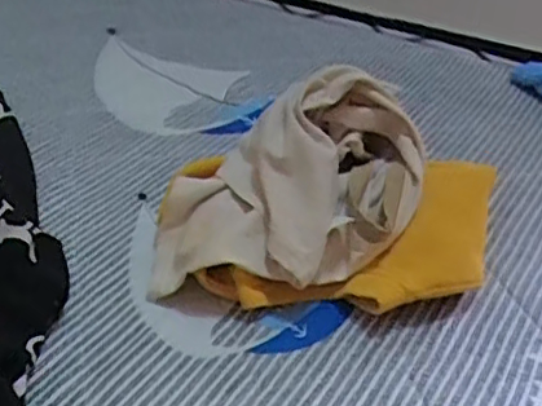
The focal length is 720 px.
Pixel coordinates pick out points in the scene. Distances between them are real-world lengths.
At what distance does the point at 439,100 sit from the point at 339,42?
0.225 m

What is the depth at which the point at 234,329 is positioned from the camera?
518 millimetres

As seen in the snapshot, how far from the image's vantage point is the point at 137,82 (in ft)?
2.872

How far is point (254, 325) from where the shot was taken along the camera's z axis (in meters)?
0.519

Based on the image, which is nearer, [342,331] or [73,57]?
[342,331]

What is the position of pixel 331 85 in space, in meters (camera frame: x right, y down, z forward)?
(0.047, -0.091, 0.554)

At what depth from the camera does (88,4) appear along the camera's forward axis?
111.1 cm

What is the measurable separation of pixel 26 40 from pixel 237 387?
671mm

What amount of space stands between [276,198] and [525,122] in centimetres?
39.5

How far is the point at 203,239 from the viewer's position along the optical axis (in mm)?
550

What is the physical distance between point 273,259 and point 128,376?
0.127 m

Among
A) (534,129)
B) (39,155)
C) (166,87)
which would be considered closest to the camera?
(39,155)

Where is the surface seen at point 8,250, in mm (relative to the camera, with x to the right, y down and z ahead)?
(-187, 34, 513)

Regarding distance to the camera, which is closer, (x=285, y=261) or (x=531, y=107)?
(x=285, y=261)

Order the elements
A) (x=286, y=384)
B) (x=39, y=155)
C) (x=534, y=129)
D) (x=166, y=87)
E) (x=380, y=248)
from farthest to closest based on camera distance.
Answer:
(x=166, y=87) > (x=534, y=129) > (x=39, y=155) > (x=380, y=248) > (x=286, y=384)

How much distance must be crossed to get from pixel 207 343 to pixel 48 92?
445 mm

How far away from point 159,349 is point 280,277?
0.324 ft

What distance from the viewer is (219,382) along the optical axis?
47.7 centimetres

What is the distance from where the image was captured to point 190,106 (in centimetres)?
82.5

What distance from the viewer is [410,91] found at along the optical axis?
866 mm

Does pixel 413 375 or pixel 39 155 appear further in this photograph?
pixel 39 155

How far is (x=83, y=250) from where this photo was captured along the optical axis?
600 mm

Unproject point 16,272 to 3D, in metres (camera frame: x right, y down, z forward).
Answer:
(-0.180, 0.049, 0.510)
